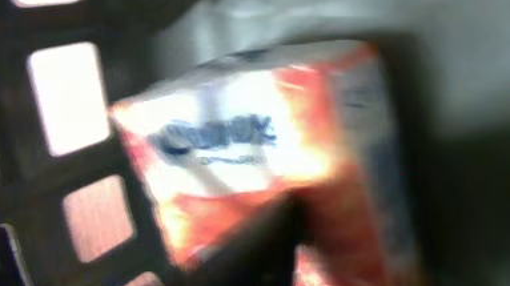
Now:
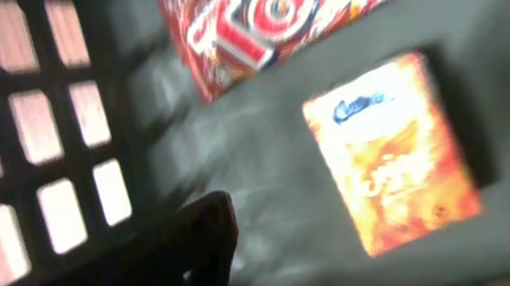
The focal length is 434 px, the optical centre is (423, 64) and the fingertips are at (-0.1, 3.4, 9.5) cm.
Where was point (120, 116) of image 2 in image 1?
out of view
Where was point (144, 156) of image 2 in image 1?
[148, 42]
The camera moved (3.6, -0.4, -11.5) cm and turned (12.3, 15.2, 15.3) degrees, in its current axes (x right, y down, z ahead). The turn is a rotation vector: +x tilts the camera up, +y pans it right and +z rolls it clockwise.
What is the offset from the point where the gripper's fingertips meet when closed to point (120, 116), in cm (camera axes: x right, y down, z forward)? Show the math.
Same point in image 1: out of view, so can't triangulate
Depth by eye: about 19.7 cm
Right of the camera: about -13.9 cm
Down from the camera: about 2.4 cm
Offset = (right, down, depth) - fingertips = (-13.9, 2.4, 19.7) - (-0.1, 3.4, 9.5) = (-13.8, -1.0, 10.2) cm
Would the fingertips close on that exact spot? no
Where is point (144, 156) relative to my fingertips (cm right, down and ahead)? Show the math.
Same point in image 1: (148, 42)
Lens distortion: small
With the camera's turn undone = (148, 42) rotated by (-12.3, -15.2, -15.3) degrees = (-46, 256)
Parallax in x = -46 - 144 = -190 px
Pixels from centre = -46 - 423 = -469 px
Depth = (focal length * move right - pixels from centre * move ahead) / parallax = (434 * 3.6 - (-469) * (-11.5)) / (-190) = (1562.4 - 5393.5) / (-190) = -3831.1 / (-190) = 20.2 cm
Right of the camera: about -13.2 cm
Down from the camera: about 4.3 cm
Offset = (right, down, depth) - fingertips = (-13.2, 4.3, 20.2) - (-0.1, 3.4, 9.5) = (-13.1, 0.9, 10.7) cm
Would the fingertips close on that exact spot? no
